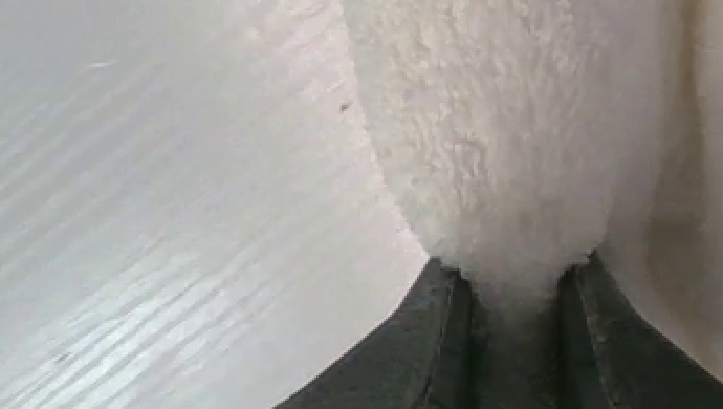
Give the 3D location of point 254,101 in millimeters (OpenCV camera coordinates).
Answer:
(-19, -20, 178)

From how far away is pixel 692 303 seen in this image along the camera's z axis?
13.5 centimetres

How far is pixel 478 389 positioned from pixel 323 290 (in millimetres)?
63

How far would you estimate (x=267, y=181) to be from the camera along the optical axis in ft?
0.598

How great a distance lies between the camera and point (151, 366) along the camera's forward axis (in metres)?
0.211

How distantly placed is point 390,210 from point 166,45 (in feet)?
0.180

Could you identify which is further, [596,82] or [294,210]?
[294,210]

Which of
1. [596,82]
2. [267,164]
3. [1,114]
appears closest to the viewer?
[596,82]

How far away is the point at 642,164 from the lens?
126 millimetres

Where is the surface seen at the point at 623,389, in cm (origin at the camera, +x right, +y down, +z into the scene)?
(2.5, 1.8, 8.4)

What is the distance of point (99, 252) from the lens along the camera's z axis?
0.682 feet

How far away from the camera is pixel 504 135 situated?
117 millimetres

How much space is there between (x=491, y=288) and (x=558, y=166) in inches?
0.72

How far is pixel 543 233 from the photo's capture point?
11.8 cm

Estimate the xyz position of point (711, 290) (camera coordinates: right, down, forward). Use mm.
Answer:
(54, 13, 133)

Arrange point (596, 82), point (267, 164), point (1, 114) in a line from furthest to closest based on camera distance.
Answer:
point (1, 114) > point (267, 164) > point (596, 82)

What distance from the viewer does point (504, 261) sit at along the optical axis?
119 millimetres

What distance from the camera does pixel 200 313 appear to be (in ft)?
0.657

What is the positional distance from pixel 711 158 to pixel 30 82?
5.57 inches

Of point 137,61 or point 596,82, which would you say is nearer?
point 596,82

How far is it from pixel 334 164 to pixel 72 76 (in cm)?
6.0

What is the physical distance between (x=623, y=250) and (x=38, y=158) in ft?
0.432

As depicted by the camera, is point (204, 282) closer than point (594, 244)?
No
